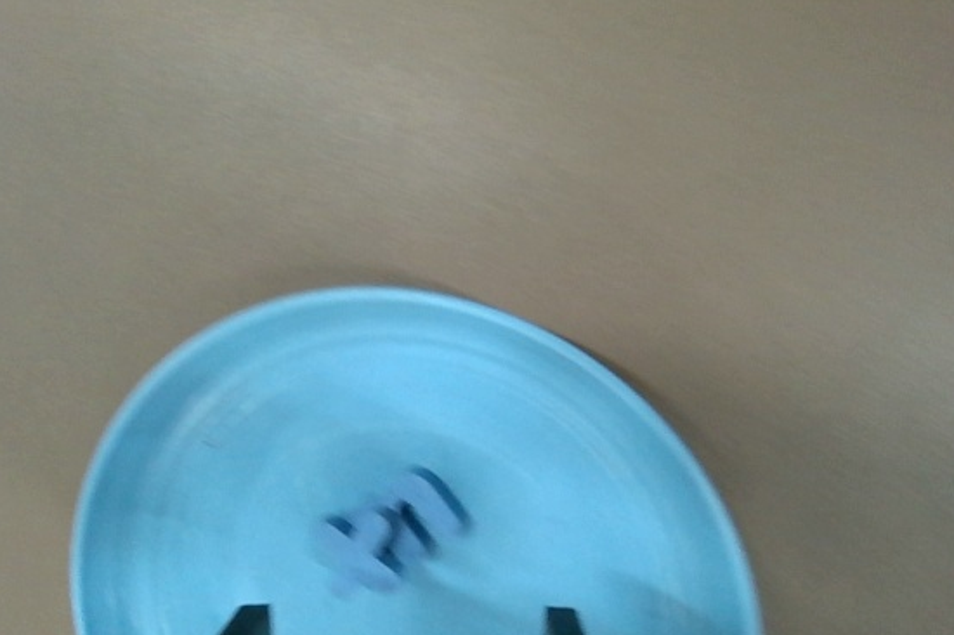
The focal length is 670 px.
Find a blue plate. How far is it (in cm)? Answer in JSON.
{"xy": [290, 412], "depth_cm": 19.9}
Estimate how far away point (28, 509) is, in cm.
23.6
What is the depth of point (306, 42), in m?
0.185
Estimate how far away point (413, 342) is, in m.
0.182
